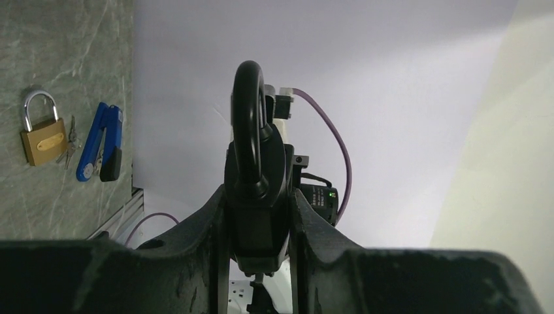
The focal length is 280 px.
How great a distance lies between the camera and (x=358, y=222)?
82.7 centimetres

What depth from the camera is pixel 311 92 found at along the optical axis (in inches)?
28.14

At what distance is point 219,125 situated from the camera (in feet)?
2.42

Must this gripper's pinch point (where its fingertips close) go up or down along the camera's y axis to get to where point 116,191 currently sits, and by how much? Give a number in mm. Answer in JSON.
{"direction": "down", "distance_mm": 58}

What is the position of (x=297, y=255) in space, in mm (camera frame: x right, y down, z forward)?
(7, 30, 89)

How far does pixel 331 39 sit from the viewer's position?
2.225 feet

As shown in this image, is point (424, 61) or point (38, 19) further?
point (424, 61)

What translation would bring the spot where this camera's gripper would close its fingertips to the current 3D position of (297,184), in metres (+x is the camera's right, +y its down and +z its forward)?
(0.027, 0.008, 0.131)

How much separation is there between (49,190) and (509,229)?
125.9 cm

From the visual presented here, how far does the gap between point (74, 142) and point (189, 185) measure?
34.0 centimetres

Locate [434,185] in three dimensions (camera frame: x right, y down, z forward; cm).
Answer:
(44.9, 7.6, 79.8)

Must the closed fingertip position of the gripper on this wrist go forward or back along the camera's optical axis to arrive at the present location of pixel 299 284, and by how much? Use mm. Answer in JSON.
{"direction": "back", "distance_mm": 69}

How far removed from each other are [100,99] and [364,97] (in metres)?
0.59

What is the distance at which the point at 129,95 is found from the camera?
64.8 centimetres

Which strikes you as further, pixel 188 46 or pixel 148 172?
pixel 148 172

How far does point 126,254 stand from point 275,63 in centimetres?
69.9

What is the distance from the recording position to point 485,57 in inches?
27.49

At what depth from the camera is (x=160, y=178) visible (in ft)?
2.56

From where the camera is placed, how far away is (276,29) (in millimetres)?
671

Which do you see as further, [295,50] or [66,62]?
[295,50]

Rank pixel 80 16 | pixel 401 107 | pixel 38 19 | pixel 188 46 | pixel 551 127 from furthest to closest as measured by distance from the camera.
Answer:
pixel 551 127 > pixel 401 107 > pixel 188 46 > pixel 80 16 > pixel 38 19

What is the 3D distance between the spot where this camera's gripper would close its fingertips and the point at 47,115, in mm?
429

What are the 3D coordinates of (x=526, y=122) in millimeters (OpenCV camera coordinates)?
(736, -108, 819)

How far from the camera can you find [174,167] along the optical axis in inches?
30.39

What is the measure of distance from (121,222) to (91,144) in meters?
0.25

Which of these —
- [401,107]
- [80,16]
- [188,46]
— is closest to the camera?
[80,16]

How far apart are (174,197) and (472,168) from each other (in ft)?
2.98
